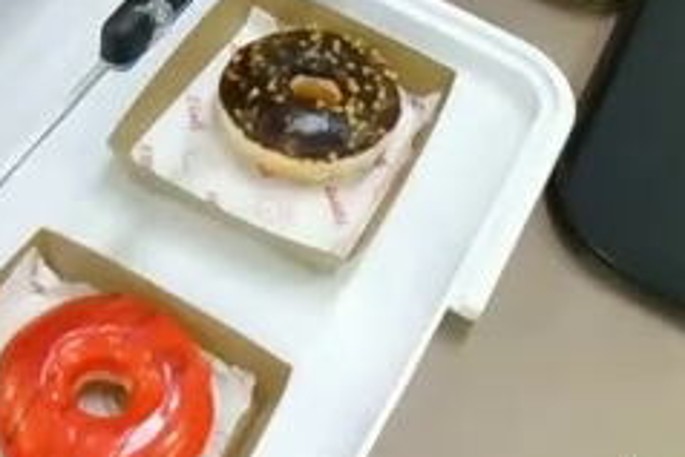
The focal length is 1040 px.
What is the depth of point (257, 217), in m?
0.51
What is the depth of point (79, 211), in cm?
50.3
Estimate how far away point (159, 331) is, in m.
0.42
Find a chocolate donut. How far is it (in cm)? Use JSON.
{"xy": [309, 99], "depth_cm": 51.7}
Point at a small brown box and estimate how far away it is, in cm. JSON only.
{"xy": [424, 76], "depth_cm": 55.3}
